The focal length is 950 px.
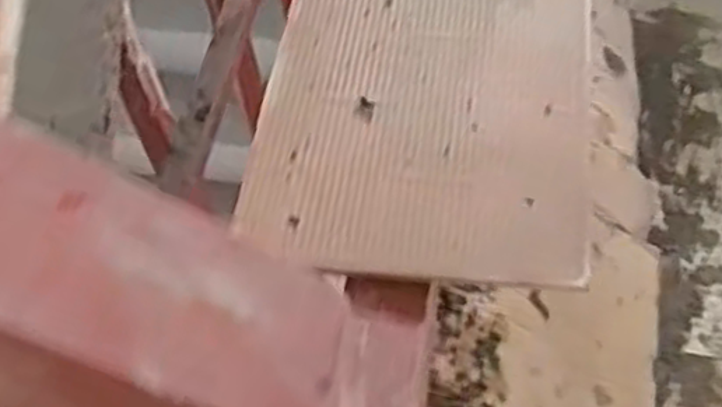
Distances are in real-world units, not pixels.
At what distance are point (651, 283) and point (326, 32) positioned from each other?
106.9 centimetres

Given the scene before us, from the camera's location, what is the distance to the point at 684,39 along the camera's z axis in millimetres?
1835

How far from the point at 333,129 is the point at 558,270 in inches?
6.70

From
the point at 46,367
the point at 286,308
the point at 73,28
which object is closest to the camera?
the point at 46,367

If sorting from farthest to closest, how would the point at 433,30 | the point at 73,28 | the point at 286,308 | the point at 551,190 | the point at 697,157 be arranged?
1. the point at 697,157
2. the point at 433,30
3. the point at 551,190
4. the point at 73,28
5. the point at 286,308

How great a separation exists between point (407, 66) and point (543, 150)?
114mm

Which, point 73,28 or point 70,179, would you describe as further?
point 73,28

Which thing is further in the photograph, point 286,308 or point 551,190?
point 551,190

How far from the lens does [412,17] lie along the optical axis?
2.146 feet

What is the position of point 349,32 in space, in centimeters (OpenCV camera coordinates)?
(-0.8, -11.8, 65.0)

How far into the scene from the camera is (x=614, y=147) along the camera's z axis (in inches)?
62.44

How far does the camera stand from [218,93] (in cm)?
69.0

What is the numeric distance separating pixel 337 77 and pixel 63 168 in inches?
15.72

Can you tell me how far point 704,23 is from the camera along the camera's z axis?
1912 mm

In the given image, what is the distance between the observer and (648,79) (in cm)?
186.6

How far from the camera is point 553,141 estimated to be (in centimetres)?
57.4

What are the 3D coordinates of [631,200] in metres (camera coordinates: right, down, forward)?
(0.468, -0.005, 1.621)

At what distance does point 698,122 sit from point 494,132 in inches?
51.84

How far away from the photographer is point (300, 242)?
564 millimetres

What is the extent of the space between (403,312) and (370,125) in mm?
131

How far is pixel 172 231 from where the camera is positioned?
0.819ft

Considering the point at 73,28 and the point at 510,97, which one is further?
the point at 510,97

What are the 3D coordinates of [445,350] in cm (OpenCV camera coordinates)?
(11.5, 19.6, 130.0)
